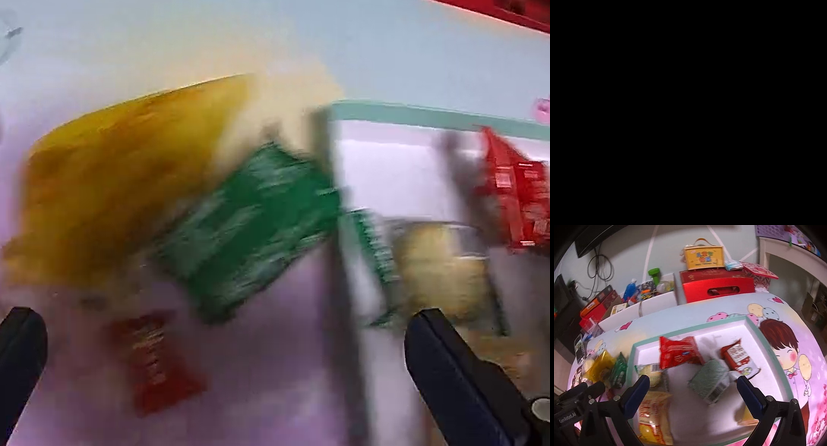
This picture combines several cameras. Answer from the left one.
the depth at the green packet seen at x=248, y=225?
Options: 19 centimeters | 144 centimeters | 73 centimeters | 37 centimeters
19 centimeters
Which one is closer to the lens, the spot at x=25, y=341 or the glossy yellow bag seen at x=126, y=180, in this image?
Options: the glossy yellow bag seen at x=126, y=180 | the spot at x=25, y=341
the spot at x=25, y=341
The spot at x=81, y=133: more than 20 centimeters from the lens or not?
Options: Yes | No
No
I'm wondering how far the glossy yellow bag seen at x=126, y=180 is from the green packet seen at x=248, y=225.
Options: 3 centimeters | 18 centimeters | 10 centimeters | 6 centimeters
6 centimeters
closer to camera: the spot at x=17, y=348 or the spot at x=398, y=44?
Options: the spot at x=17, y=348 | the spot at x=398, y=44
the spot at x=17, y=348
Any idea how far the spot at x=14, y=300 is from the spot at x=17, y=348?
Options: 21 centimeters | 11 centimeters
11 centimeters
